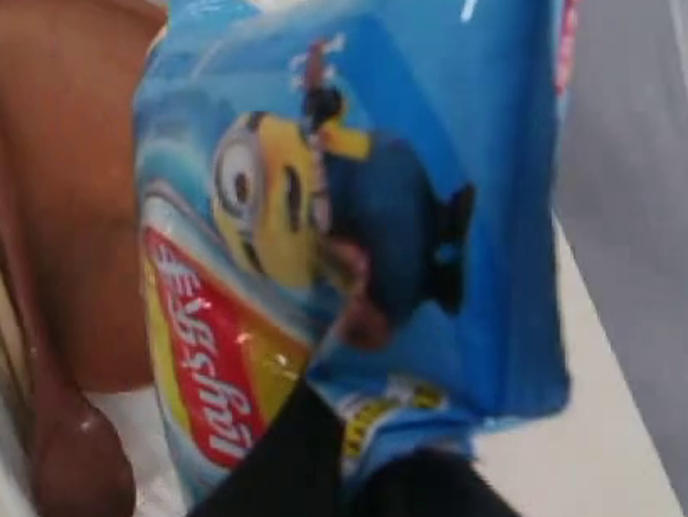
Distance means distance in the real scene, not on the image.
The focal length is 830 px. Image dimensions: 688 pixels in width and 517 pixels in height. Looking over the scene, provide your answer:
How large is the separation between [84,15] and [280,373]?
7.82 inches

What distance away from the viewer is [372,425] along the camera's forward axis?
3.77 inches

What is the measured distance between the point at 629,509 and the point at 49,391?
344 mm

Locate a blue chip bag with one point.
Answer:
(367, 179)

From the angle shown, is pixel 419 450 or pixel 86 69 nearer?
pixel 419 450

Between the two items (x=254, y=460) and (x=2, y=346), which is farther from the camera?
(x=2, y=346)

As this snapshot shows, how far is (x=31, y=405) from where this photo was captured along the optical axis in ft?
0.941

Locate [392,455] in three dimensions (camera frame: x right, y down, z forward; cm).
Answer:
(0.5, 2.1, 9.1)

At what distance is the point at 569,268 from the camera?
0.475 meters

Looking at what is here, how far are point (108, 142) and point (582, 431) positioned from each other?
1.040 feet

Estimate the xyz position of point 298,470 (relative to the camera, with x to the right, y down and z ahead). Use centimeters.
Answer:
(-0.5, 2.2, 8.7)

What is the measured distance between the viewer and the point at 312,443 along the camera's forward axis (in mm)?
93

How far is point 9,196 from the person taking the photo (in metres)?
0.274

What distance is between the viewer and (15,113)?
0.275 meters

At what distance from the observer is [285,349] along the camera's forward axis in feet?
0.367

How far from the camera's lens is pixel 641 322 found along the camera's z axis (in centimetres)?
79.9

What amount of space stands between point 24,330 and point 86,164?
0.059 m

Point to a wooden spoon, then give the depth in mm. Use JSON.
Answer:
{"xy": [47, 415], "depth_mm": 283}

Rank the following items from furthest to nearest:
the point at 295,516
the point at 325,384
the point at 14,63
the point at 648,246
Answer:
the point at 648,246 > the point at 14,63 > the point at 325,384 > the point at 295,516
